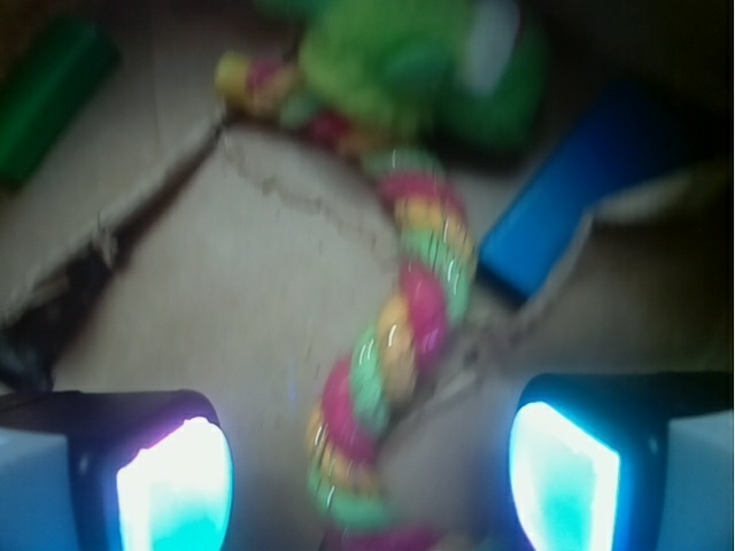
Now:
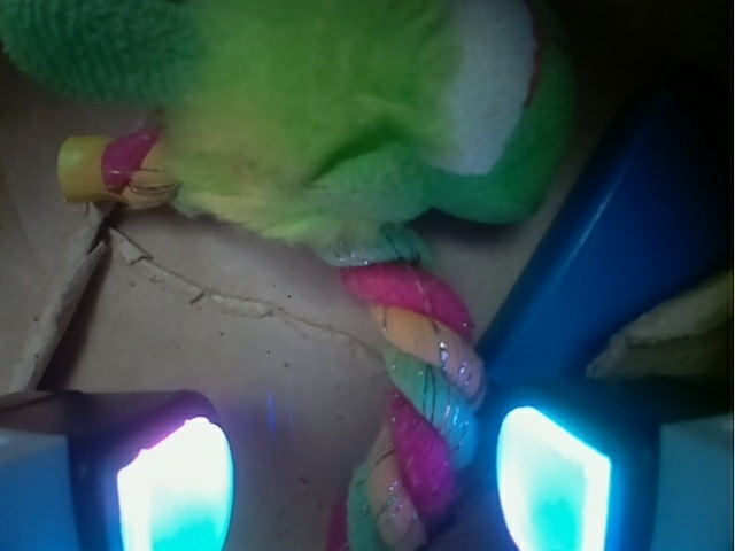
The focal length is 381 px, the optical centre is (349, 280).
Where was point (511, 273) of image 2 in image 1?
[505, 202]
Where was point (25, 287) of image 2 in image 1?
[143, 161]
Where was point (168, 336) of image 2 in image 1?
[239, 212]
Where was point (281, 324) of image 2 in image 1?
[327, 216]
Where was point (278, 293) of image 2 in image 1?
[329, 193]
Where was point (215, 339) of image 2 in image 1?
[274, 219]
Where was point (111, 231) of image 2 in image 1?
[222, 131]
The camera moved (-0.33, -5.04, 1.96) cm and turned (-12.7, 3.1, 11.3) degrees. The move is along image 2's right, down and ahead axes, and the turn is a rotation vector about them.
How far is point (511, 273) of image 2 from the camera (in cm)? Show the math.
In image 1: (505, 202)
Lens distortion: small
Corrected for the turn = (505, 202) rotated by (12.7, -3.1, -11.3) degrees = (465, 81)
Parallax in y = 81 − 273 = -192 px
Pixels from centre = 81 − 280 = -199 px
Depth = (focal length × move down − pixels from centre × move ahead) / parallax = (381 × (-5.04) − (-199) × 1.96) / (-192) = (-1920.24 − (-390.04)) / (-192) = -1530.2 / (-192) = 8.0 cm
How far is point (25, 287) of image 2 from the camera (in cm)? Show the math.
In image 1: (143, 161)
Lens distortion: too large to triangulate
Depth by eye ≈ 8.5 cm
